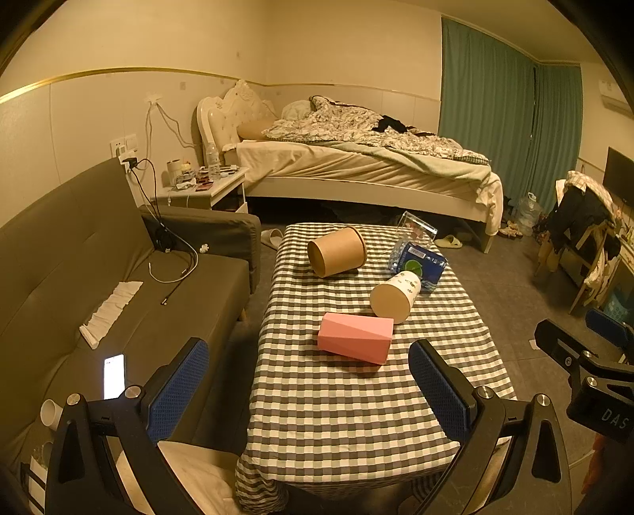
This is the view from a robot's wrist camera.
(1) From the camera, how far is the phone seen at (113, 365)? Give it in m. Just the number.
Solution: 0.458
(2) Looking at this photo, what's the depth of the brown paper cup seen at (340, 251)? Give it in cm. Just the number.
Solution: 43.4
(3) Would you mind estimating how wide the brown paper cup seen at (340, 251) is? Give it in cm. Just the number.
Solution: 7.5
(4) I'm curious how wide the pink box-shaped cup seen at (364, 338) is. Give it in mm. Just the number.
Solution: 56
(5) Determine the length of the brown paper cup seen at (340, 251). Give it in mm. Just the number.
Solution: 110
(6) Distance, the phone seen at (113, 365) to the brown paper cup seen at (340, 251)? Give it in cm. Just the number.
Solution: 64.3
